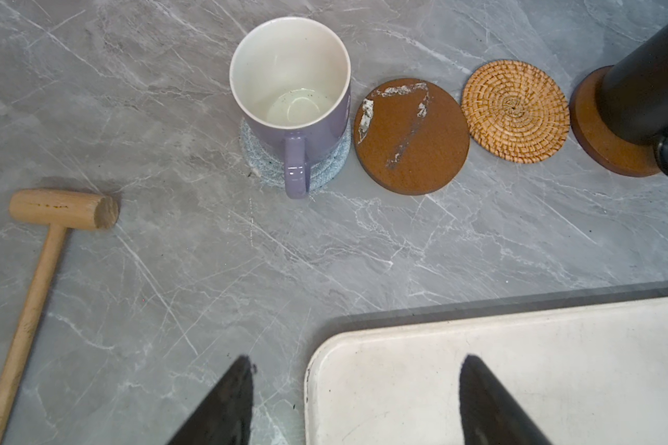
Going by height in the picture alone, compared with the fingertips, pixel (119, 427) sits lower.
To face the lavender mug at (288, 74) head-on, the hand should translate 2.5 inches left and 0.9 inches up.
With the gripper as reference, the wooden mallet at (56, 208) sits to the left.
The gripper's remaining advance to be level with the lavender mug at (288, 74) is 10.1 inches.
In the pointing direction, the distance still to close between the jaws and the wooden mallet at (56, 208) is 7.0 inches.
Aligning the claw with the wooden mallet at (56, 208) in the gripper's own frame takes 9.6 inches left and 2.3 inches down.
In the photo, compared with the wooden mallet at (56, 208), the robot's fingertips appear lower.
